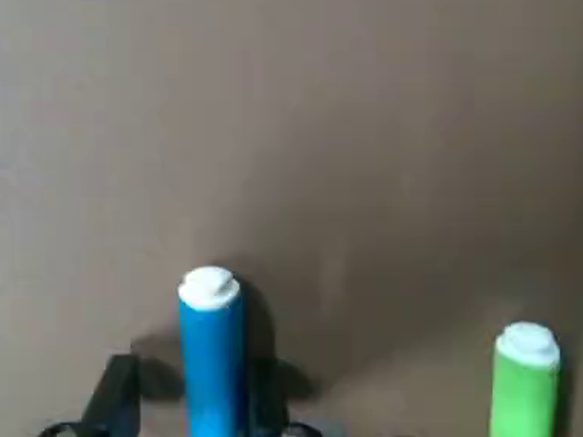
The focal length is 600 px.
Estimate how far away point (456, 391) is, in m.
0.161
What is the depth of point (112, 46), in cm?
13.6
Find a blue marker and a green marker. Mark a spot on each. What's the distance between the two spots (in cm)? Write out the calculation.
Blue marker: pixel (212, 387), depth ≈ 14.6 cm
Green marker: pixel (527, 419), depth ≈ 15.1 cm
Difference in the image plane ≈ 8.1 cm
Depth difference = 15.1 - 14.6 = 0.5 cm
Straight-line distance = √(difference in the image plane² + depth difference²) = √(8.1² + 0.5²) = 8.1 cm
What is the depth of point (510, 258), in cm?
15.0
